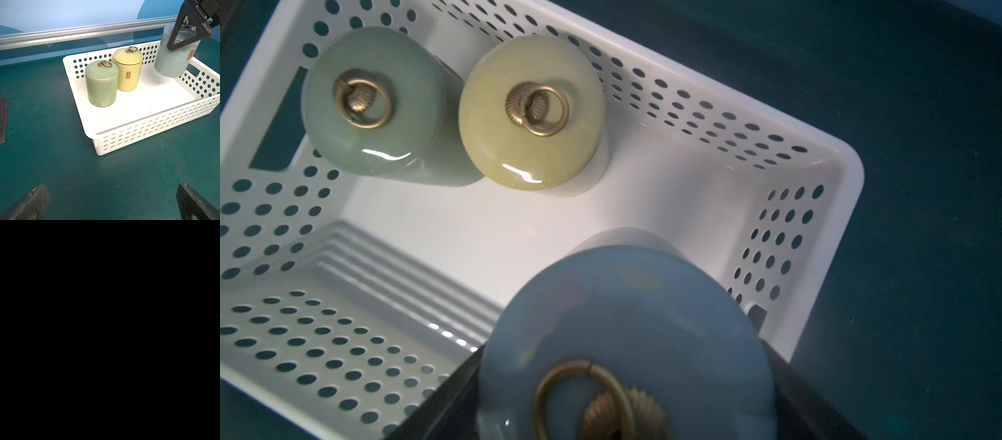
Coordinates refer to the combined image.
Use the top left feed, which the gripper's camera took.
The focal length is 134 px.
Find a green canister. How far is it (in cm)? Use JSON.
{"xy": [102, 84], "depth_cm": 29.7}
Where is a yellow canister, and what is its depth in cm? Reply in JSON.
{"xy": [128, 71], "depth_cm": 34.3}
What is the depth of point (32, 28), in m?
0.444
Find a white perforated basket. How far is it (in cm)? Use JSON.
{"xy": [151, 129], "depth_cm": 27.3}
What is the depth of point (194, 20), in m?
0.212
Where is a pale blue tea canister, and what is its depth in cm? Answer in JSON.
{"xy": [173, 61], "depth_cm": 29.6}
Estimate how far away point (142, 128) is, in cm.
25.0
